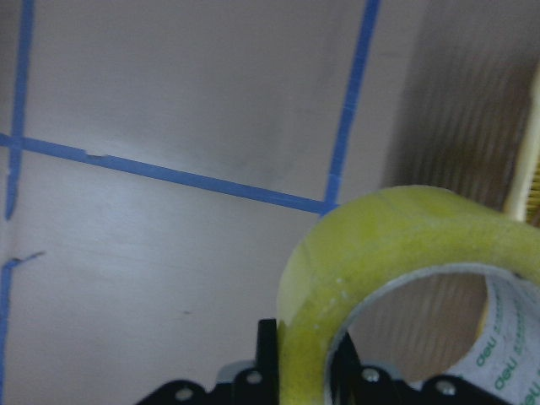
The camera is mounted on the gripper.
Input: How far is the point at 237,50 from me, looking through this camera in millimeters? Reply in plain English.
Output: Approximately 282 millimetres.
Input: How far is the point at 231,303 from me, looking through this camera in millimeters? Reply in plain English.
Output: Approximately 316 millimetres.
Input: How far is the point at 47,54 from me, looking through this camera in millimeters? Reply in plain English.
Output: Approximately 288 millimetres.
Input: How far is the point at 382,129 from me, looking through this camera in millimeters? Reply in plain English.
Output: Approximately 288 millimetres.
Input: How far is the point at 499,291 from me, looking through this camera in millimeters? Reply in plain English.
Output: Approximately 168 millimetres.
